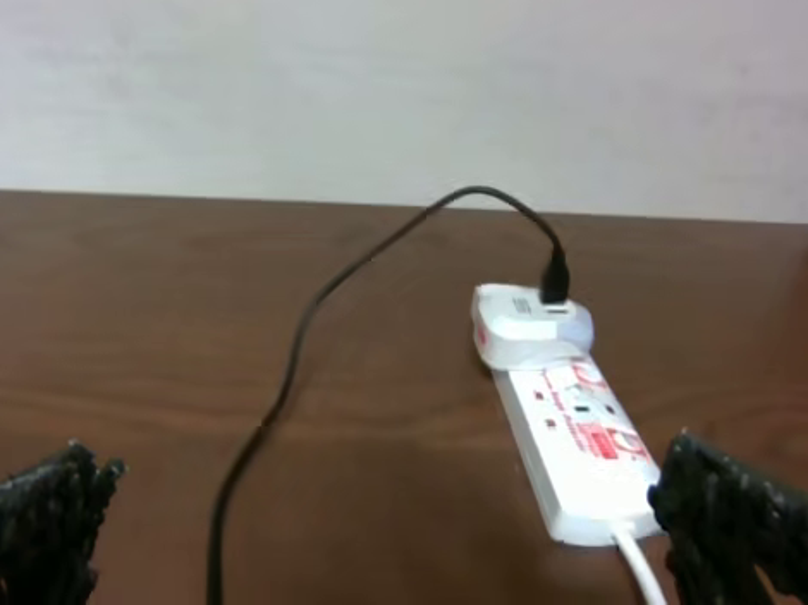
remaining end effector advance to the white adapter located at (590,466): 147 millimeters
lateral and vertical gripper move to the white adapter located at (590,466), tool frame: right by 112 millimeters; down by 124 millimeters
